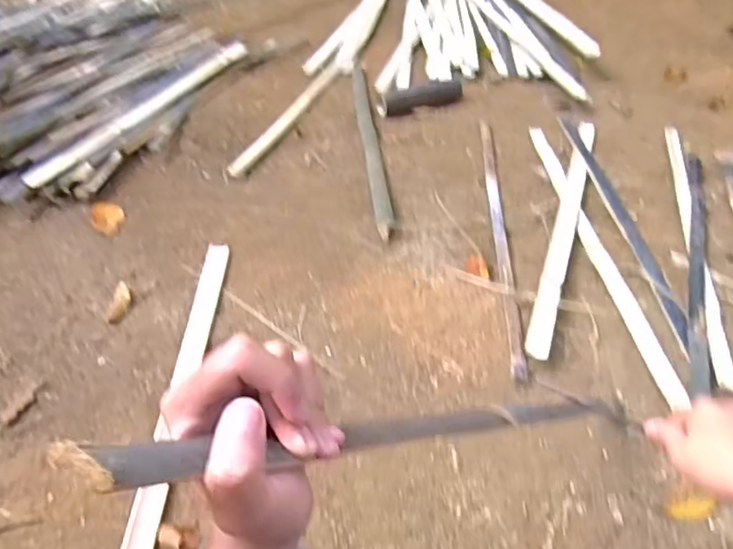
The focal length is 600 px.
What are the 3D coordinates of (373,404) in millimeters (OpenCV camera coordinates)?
(12, 211, 975)

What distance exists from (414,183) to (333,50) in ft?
2.877

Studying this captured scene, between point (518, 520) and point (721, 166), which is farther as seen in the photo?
point (721, 166)

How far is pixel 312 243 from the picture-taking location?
4.109 ft

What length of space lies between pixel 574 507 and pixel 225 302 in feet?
2.253

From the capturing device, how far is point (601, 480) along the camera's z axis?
33.75 inches

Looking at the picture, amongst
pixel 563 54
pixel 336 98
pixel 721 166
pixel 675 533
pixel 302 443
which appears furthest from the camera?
pixel 563 54

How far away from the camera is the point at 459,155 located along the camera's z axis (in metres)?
1.532

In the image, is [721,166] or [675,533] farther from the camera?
[721,166]

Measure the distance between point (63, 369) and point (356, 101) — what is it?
109.6cm

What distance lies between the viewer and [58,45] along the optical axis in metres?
1.789

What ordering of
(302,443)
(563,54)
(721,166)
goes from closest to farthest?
(302,443)
(721,166)
(563,54)

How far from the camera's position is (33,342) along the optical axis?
1.088m

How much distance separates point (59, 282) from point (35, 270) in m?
0.070

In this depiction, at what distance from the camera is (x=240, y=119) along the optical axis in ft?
5.430

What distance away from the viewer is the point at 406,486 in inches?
33.90

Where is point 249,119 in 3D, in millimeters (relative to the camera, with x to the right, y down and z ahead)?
(-322, -430, 1656)

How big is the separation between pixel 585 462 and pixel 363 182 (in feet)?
2.572

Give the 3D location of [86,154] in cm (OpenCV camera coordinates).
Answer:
(-66.5, -28.6, 142.4)

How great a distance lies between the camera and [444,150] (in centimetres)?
154.7

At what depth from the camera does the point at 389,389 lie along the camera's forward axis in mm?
993

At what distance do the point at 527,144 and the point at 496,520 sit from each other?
1.036 metres

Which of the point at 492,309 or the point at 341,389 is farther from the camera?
the point at 492,309
